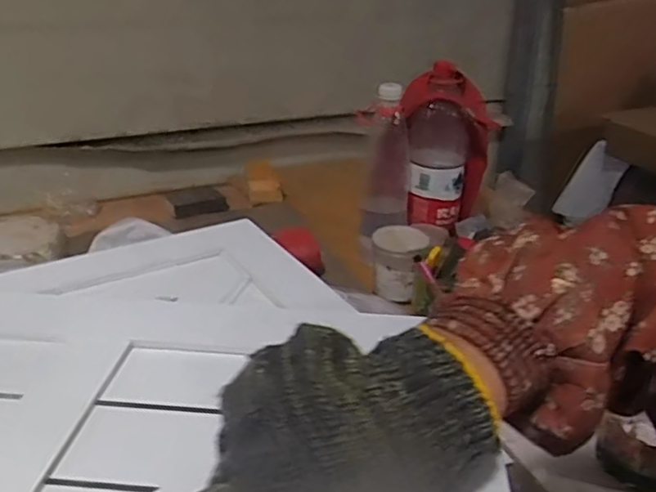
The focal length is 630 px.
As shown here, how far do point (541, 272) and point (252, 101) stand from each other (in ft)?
4.077

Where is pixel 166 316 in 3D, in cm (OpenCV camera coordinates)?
(-9.7, 4.2, 37.8)

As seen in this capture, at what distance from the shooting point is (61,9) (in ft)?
3.844

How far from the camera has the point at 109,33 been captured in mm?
1253

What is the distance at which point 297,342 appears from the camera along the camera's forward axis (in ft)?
0.810

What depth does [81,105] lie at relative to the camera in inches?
48.11

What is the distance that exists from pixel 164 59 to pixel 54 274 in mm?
1009

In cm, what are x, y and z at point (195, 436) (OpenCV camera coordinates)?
(-6.0, 8.7, 28.8)

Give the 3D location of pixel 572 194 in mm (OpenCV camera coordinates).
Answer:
(654, -139, 1686)

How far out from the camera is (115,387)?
0.315 metres

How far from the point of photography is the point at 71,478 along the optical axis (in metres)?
0.263

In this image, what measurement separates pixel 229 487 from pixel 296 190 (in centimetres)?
114.0

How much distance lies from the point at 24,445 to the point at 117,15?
44.96 inches

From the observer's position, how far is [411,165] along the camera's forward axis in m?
0.981

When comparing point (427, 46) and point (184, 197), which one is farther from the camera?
point (427, 46)

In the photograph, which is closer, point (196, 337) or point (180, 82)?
point (196, 337)

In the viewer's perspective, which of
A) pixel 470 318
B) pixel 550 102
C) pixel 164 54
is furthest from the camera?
pixel 550 102

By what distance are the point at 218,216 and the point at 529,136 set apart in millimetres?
946

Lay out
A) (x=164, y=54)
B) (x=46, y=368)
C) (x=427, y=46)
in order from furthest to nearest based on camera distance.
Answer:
1. (x=427, y=46)
2. (x=164, y=54)
3. (x=46, y=368)

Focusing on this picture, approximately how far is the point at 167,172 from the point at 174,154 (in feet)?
0.141

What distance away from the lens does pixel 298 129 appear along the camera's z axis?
137.0 centimetres

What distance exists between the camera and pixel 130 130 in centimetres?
126.4

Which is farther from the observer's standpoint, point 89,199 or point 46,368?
point 89,199
